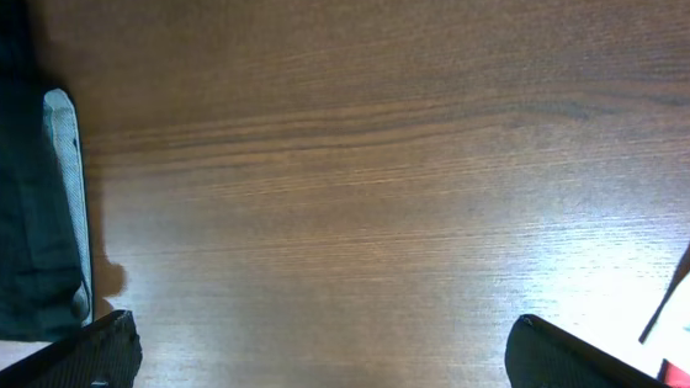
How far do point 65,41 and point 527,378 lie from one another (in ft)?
1.243

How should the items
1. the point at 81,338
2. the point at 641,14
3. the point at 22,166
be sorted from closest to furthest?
the point at 81,338, the point at 641,14, the point at 22,166

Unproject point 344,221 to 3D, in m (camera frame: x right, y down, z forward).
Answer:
(-0.001, 0.020, 0.306)

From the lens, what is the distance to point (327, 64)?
0.280 m

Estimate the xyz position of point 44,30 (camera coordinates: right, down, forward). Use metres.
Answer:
(-0.244, -0.133, 0.306)

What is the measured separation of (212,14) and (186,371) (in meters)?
0.311

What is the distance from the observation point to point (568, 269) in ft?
0.948

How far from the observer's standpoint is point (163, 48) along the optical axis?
295 mm

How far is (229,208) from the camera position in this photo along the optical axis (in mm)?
318

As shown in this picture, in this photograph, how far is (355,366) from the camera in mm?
335

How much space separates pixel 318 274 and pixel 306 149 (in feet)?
0.327

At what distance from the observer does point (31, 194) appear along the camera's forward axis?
322 millimetres

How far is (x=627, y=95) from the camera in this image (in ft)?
0.846

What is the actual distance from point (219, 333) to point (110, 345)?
289mm

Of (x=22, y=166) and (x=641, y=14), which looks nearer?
(x=641, y=14)

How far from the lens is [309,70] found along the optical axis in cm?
28.3

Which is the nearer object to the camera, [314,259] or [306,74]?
[306,74]

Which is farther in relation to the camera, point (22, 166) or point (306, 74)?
point (22, 166)

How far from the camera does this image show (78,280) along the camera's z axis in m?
0.339

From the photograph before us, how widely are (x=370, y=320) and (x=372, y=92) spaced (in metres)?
0.177

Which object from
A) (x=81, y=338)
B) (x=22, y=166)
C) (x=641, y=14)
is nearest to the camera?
(x=81, y=338)

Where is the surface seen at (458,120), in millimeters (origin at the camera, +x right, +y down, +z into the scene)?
(77, -51, 276)

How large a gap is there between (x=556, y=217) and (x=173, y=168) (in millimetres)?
289
